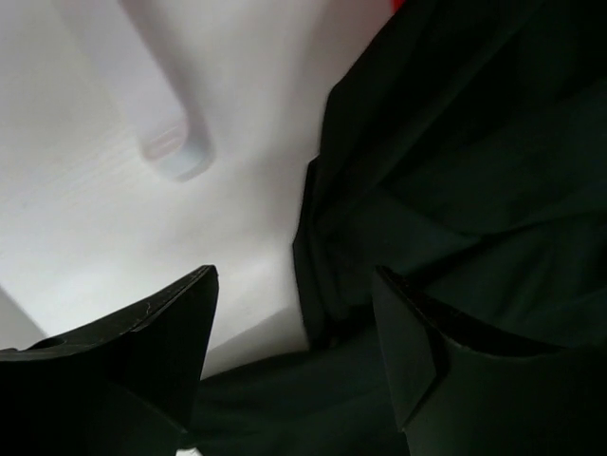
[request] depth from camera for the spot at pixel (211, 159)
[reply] The camera is separated from the spot at pixel (211, 159) by 0.198 metres.
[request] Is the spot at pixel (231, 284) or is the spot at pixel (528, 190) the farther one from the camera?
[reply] Between the spot at pixel (231, 284) and the spot at pixel (528, 190), the one lying at greater depth is the spot at pixel (231, 284).
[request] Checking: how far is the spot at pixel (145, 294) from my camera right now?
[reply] The spot at pixel (145, 294) sits 0.238 metres from the camera.
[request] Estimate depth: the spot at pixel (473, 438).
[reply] The spot at pixel (473, 438) is at a depth of 0.066 metres.
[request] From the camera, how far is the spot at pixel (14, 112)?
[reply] The distance between the lens and the spot at pixel (14, 112) is 0.199 metres.
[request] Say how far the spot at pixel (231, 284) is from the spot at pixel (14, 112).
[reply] The direct distance between the spot at pixel (231, 284) and the spot at pixel (14, 112) works out to 0.151 metres.
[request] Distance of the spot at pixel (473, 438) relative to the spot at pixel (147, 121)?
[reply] Between the spot at pixel (147, 121) and the spot at pixel (473, 438), the distance is 0.169 metres.
